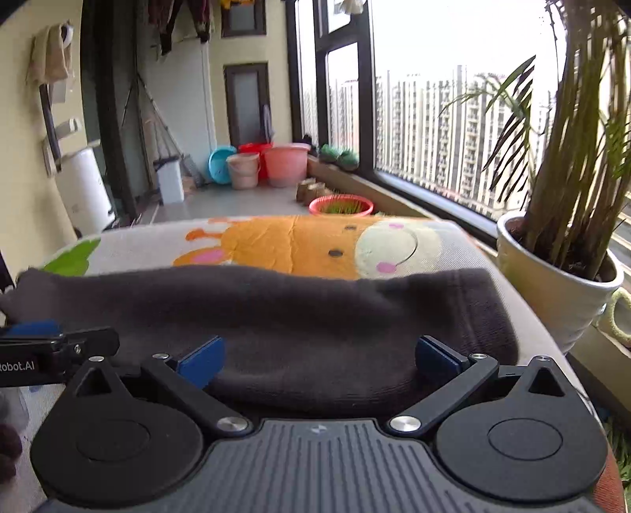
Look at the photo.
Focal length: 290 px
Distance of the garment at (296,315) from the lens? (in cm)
16.2 centimetres
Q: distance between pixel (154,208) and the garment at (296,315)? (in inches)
74.7 inches
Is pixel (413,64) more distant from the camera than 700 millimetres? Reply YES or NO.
YES
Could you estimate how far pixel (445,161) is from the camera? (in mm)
1181 millimetres
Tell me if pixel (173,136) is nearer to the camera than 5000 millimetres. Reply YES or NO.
YES
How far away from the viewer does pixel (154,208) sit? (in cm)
168.2 centimetres
